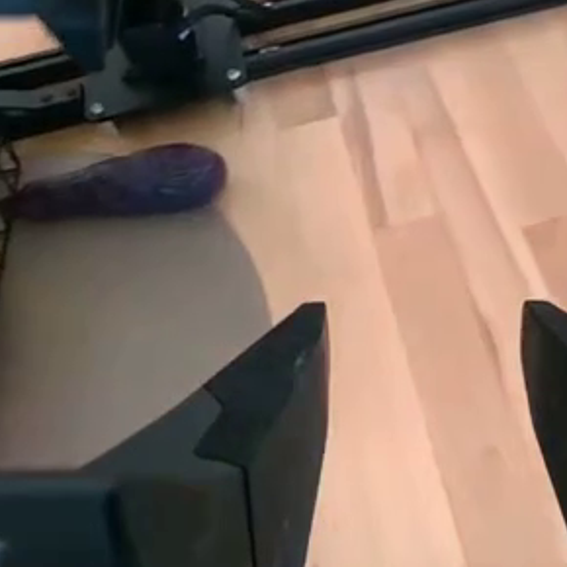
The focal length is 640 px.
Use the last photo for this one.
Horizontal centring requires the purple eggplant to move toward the right.
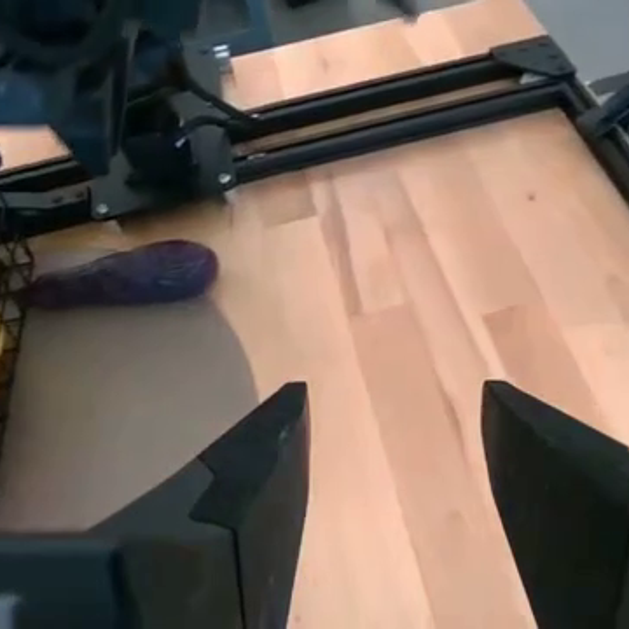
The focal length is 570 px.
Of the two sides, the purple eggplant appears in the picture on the left.
